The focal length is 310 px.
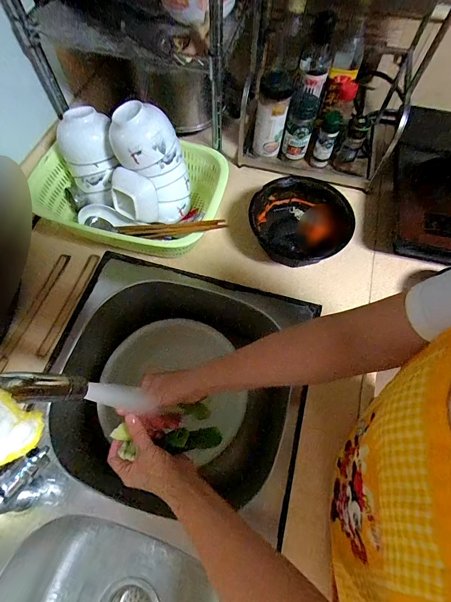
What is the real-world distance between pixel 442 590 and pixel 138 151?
0.595 metres

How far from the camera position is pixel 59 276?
594 mm

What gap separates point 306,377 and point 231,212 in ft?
1.427

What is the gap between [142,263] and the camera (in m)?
0.607

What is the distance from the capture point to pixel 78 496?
1.454 ft

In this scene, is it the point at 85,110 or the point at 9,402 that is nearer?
the point at 9,402

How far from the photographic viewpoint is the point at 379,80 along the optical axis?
75.6 centimetres

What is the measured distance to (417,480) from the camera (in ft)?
0.633

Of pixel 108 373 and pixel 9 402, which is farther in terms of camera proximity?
pixel 108 373

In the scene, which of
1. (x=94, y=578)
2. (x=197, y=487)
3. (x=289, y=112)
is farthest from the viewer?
(x=289, y=112)

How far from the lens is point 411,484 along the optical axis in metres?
0.195

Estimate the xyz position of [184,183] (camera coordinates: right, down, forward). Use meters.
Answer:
(-0.081, -0.229, 0.601)

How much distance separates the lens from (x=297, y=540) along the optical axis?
1.395ft

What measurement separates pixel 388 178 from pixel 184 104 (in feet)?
1.603

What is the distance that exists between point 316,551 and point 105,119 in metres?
0.762

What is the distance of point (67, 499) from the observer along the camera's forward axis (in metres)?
0.440

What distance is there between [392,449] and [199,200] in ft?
1.894

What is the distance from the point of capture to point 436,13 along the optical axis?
59.6 cm

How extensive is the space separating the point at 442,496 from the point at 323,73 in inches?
29.32

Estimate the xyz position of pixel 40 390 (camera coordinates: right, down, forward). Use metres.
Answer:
(-0.145, 0.071, 0.241)

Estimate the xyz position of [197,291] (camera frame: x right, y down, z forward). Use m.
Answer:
(-0.054, -0.018, 0.597)

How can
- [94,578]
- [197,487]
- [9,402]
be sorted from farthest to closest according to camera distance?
[94,578] → [197,487] → [9,402]

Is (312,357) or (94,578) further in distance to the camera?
(94,578)
